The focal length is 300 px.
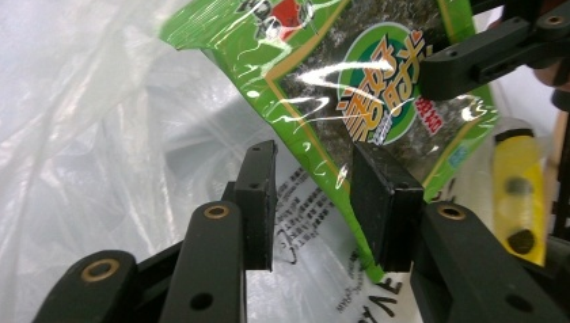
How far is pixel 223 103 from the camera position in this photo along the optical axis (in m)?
0.17

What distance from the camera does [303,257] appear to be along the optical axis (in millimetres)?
145

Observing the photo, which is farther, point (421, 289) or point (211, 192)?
point (211, 192)

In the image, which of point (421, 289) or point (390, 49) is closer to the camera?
point (421, 289)

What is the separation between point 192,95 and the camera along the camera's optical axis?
0.16 meters

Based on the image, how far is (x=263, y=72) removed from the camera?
11.7 centimetres

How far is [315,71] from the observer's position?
0.12 meters

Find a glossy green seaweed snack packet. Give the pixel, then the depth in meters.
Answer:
(350, 86), 0.130 meters

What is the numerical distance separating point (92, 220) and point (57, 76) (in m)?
0.07

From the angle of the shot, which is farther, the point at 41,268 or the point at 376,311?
the point at 376,311

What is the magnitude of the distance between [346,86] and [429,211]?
73 mm

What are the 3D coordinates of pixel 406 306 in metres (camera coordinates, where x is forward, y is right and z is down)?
(0.154, 0.064, 0.076)

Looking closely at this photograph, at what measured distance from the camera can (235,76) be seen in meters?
0.11

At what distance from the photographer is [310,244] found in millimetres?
149

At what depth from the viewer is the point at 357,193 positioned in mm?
100

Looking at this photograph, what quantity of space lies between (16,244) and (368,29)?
16.3 cm

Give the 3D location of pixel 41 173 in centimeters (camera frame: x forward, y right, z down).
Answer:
(12.1, -10.1, 0.5)

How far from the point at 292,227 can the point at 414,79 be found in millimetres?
93
